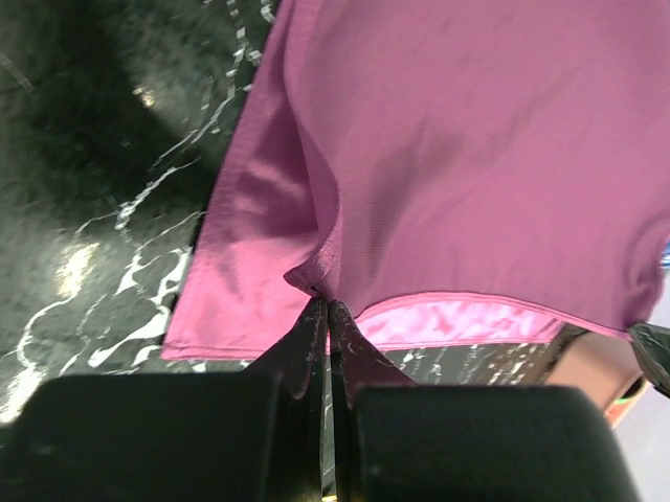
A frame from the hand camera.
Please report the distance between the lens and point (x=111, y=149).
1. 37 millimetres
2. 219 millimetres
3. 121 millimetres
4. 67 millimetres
3. 121 millimetres
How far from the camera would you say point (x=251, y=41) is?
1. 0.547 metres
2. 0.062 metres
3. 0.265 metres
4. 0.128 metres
4. 0.128 metres
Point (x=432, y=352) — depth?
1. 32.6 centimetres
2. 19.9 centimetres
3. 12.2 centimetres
1. 32.6 centimetres
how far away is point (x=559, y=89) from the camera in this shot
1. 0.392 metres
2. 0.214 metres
2. 0.214 metres
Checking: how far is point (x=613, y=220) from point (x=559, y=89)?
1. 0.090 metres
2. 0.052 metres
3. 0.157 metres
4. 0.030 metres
3. 0.157 metres
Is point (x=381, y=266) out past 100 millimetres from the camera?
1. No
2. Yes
2. Yes
